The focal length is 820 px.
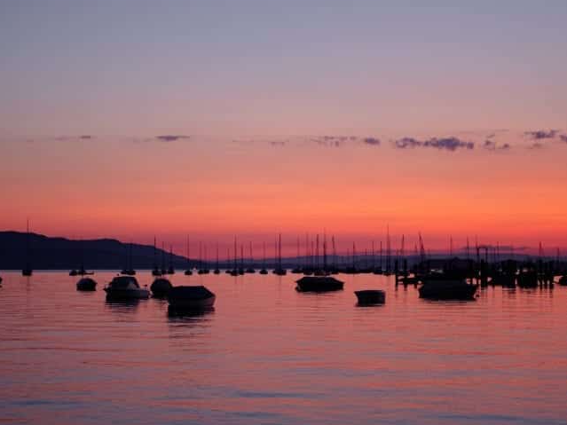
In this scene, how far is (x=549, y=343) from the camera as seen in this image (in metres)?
46.2

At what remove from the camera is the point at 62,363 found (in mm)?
36962

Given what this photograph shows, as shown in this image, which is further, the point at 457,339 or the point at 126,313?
the point at 126,313

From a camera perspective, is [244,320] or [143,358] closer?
[143,358]

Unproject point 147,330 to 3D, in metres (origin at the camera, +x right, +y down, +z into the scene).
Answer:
(-9.44, 8.22, 56.22)

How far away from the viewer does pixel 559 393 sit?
28278 mm

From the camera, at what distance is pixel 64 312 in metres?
76.5

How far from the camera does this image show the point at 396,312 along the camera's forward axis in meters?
78.7

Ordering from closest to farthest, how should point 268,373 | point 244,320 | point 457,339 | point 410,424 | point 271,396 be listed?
point 410,424 < point 271,396 < point 268,373 < point 457,339 < point 244,320

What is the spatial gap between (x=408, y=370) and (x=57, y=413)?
1591cm

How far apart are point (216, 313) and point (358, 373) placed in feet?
145

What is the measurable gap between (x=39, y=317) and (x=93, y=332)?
17.3m

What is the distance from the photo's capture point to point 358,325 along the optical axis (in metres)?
61.3

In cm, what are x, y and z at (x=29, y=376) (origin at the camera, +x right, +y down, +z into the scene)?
(-1022, 662, 3241)

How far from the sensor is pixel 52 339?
160 ft

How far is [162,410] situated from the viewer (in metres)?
25.0

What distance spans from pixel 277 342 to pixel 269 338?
3.01m

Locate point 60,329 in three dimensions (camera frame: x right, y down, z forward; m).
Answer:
(-15.52, 8.17, 56.23)

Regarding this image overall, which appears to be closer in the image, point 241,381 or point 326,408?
point 326,408

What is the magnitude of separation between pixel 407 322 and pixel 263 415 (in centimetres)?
4226

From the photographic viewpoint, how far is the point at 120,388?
29.5 m

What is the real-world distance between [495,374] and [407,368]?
13.0ft

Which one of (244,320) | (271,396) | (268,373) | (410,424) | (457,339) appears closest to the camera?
(410,424)
